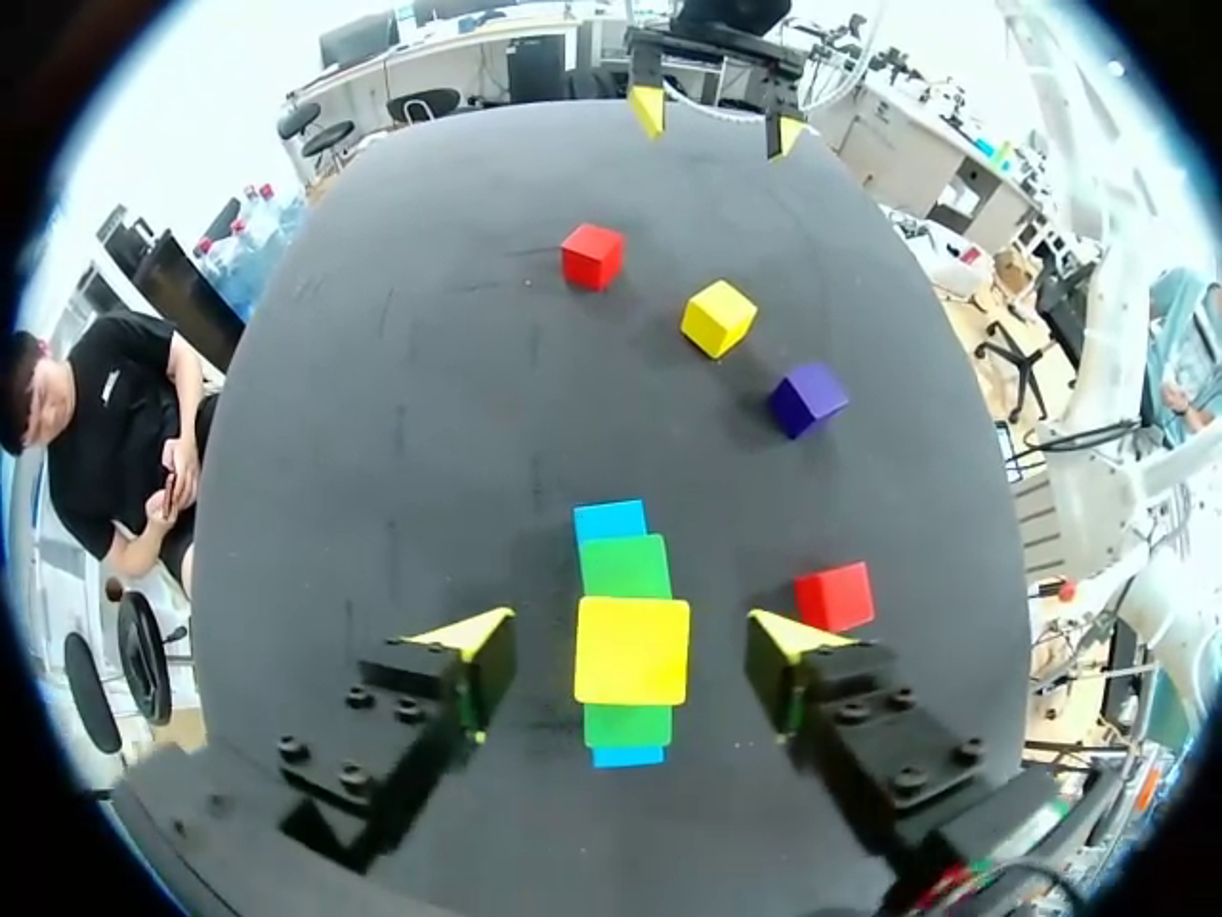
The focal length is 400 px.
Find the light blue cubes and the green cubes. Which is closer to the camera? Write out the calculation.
Light blue cubes: at (611, 522), depth ≈ 17.4 cm
Green cubes: at (625, 566), depth ≈ 13.9 cm
Depths: 13.9 < 17.4
Closer to the camera: green cubes
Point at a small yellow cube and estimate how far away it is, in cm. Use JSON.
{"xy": [631, 652], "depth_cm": 10.2}
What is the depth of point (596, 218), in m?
0.28
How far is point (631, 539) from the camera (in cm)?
14.3
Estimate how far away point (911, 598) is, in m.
0.20
